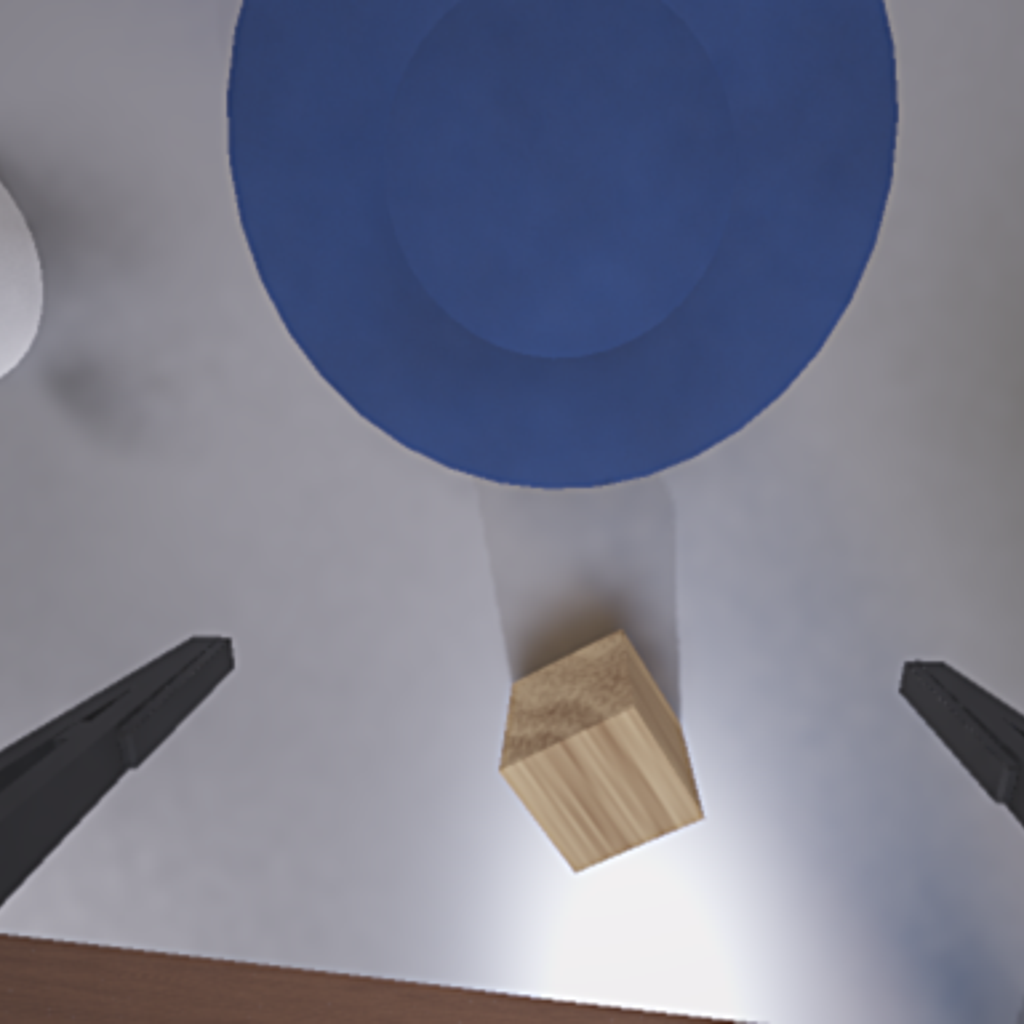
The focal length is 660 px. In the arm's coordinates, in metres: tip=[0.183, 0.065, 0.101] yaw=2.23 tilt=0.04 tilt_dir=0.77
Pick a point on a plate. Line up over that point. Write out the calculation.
Plate: at (561, 212)
Where the gripper would land: (567, 485)
Gap right in the picture ≈ -0.004 m
Gap up in the picture ≈ 0.076 m
Picture right, in the arm's axes = (cos(yaw), sin(yaw)) = (cos(2.23), sin(2.23)) = (-0.612, 0.790)
Picture up, in the arm's axes = (-sin(yaw), cos(yaw)) = (-0.790, -0.612)
Move = gap right * picture right + gap up * picture up = -0.004 * (-0.612, 0.790) + 0.076 * (-0.790, -0.612) = (-0.058, -0.050) m
Goal = tip + move = (0.183, 0.065) + (-0.058, -0.050) = (0.125, 0.015) m
Distance to move = sqrt((-0.058)^2 + (-0.050)^2) = 0.077 m
Lined up already (within 0.02 m)? 0.077 >= 0.02, so no
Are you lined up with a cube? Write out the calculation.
Cube: at (598, 756)
Where the gripper would land: (567, 485)
Gap right in the picture ≈ 0.011 m
Gap up in the picture ≈ -0.064 m
Picture right, in the arm's axes = (cos(yaw), sin(yaw)) = (cos(2.23), sin(2.23)) = (-0.612, 0.790)
Picture up, in the arm's axes = (-sin(yaw), cos(yaw)) = (-0.790, -0.612)
Move = gap right * picture right + gap up * picture up = 0.011 * (-0.612, 0.790) + (-0.064) * (-0.790, -0.612) = (0.044, 0.048) m
Goal = tip + move = (0.183, 0.065) + (0.044, 0.048) = (0.227, 0.113) m
Distance to move = sqrt(0.044^2 + 0.048^2) = 0.065 m
Lined up (within 0.02 m)? 0.065 >= 0.02, so no
